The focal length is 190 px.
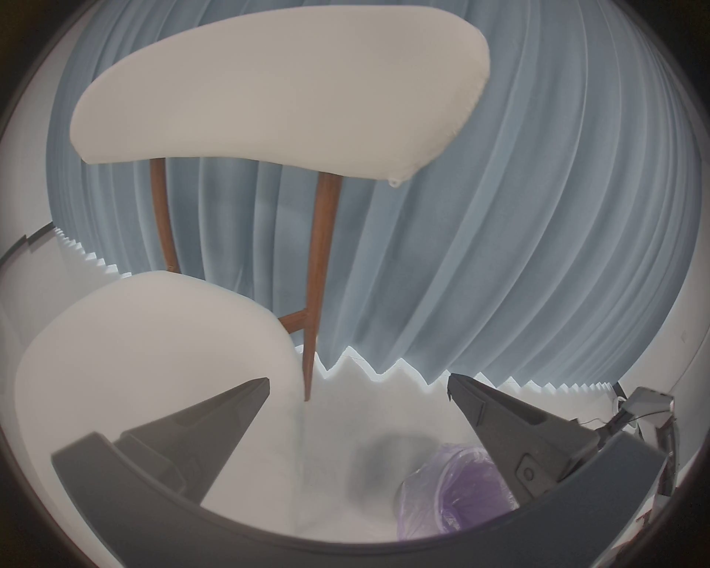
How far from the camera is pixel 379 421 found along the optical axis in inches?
20.95

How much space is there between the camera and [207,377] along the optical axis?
0.147 m

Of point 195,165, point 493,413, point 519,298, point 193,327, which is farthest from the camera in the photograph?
point 519,298

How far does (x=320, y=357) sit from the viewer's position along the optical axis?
0.629 metres

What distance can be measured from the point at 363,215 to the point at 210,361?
1.088 feet

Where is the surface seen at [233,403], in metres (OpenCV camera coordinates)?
(-0.049, 0.048, 0.062)

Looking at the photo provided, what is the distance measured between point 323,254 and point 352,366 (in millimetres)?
560

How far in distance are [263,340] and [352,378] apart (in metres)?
0.525

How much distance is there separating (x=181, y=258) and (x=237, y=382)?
21.85 inches

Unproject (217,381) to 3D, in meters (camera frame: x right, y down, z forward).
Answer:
(-0.132, 0.094, 0.149)

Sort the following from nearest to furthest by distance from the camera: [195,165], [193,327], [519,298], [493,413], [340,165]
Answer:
[493,413]
[340,165]
[193,327]
[195,165]
[519,298]

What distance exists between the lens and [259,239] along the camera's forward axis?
1.313 ft

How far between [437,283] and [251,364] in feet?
1.342

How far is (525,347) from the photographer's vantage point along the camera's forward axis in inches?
22.35

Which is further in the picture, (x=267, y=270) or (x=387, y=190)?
(x=267, y=270)

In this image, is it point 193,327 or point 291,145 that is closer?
point 291,145

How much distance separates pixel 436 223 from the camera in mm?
399

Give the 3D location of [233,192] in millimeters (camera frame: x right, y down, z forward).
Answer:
(-298, -226, 392)

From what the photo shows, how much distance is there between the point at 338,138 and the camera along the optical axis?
116 mm

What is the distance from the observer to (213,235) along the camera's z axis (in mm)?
445

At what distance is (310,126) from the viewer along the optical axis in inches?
4.79

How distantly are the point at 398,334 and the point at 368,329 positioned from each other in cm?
12.1

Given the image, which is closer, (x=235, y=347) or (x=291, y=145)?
(x=291, y=145)
